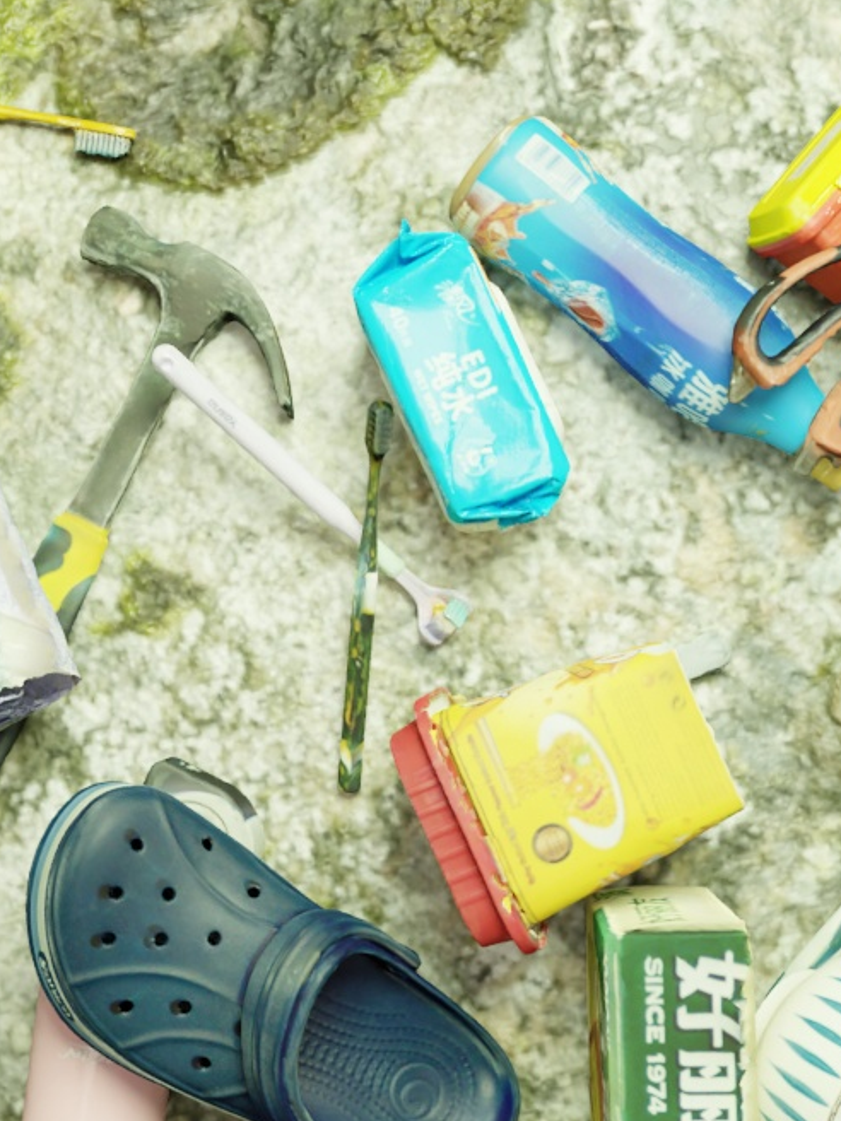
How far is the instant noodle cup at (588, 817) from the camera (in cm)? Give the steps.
Edge pixels: (425, 833), (729, 770)
True size ≈ 13.4 cm
Size in the image = √((729 - 425)² + (833 - 770)²) = 310 px
Focal length ≈ 1570 px
Distance from the camera = focal length × true size / size in the image = 1570 × 13.4 / 310 = 67.9 cm
